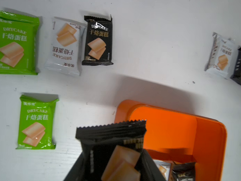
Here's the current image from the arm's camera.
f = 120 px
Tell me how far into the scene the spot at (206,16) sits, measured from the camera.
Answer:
~267 mm
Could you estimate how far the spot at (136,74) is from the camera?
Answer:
~225 mm
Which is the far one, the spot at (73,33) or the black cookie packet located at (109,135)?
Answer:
The spot at (73,33)
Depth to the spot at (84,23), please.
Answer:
~197 mm
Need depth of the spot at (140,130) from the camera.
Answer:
~91 mm
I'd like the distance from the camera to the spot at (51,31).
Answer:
~183 mm
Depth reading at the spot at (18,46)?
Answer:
~159 mm
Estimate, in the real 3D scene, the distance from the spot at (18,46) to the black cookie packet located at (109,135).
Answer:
~179 mm
